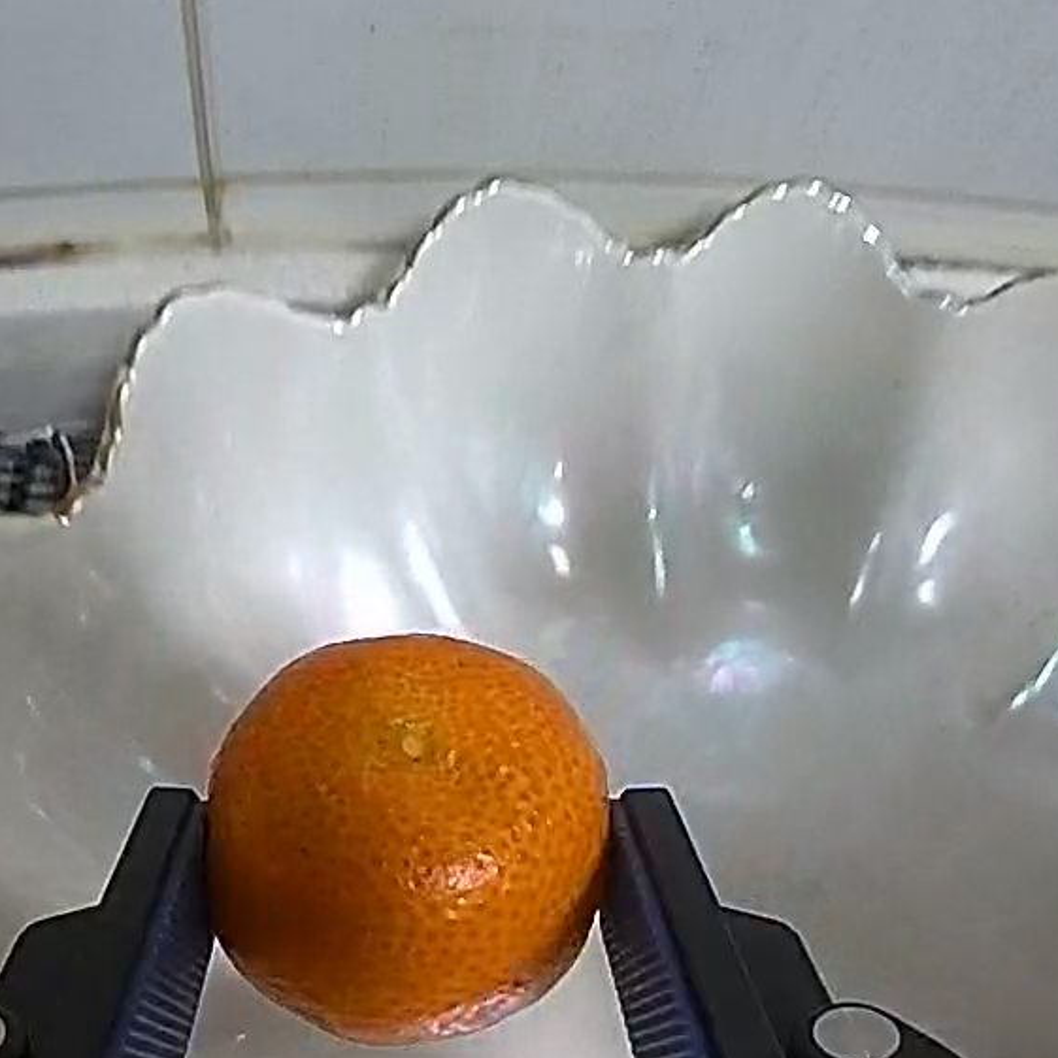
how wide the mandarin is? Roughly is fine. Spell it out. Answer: Four centimetres.
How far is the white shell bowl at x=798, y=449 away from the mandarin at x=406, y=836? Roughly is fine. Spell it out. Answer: Fifteen centimetres.
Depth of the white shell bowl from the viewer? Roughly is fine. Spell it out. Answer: Twenty-two centimetres.
